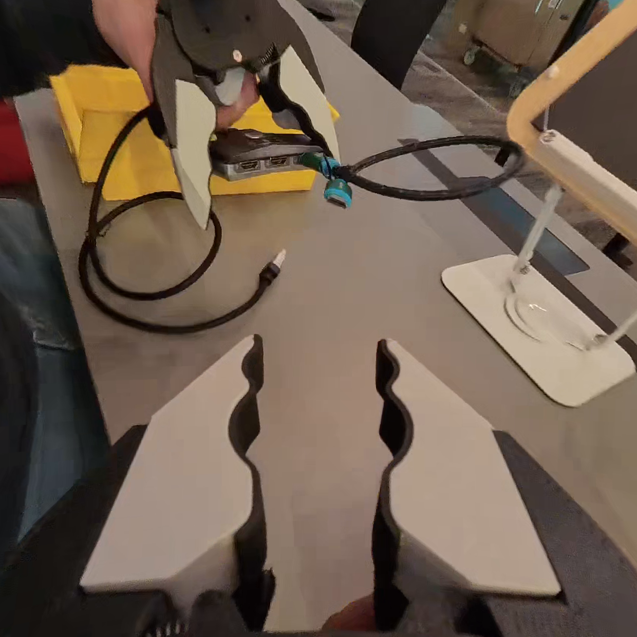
> Is the spot at pixel (489, 302) in front of the spot at pixel (342, 123), as seen from the camera? Return a boolean.
True
> The spot at pixel (418, 303) is how far from the camera?
About 50.1 cm from the camera.
> Need to know if the spot at pixel (222, 341) is further from the camera than the spot at pixel (509, 203). Return a boolean.
False
> dist the spot at pixel (36, 366) to the spot at pixel (342, 123)?
About 66.1 cm.
> Find the distance between the spot at pixel (418, 303) and the spot at pixel (222, 341).
Best guess: 24.0 cm.
> what is distance between the spot at pixel (489, 302) and the spot at pixel (87, 162)
About 47.7 cm apart.
> How far back from the lens is the spot at pixel (87, 162)?
I'd estimate 45.6 cm.
> camera to the spot at pixel (36, 366) distance pls
I'd say 34.6 cm.
